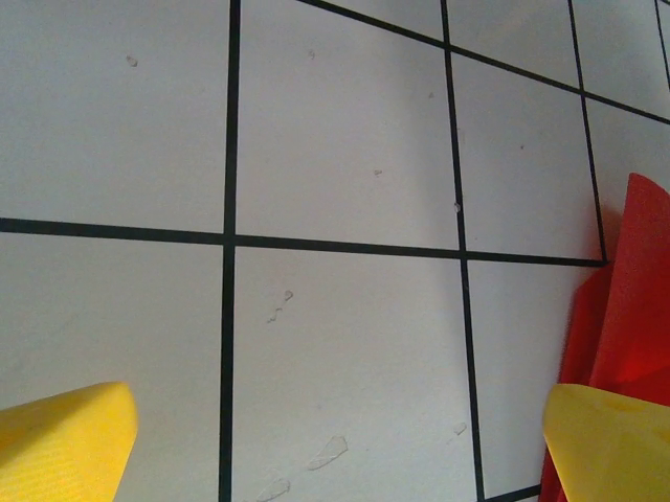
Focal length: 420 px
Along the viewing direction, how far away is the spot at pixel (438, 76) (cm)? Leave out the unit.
18.9

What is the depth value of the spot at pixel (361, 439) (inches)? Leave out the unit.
5.7

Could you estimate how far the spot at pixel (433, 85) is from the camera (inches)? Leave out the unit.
7.4

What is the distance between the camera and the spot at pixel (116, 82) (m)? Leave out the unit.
0.129

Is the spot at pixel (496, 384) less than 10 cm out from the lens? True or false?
false

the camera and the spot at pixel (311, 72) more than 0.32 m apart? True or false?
false

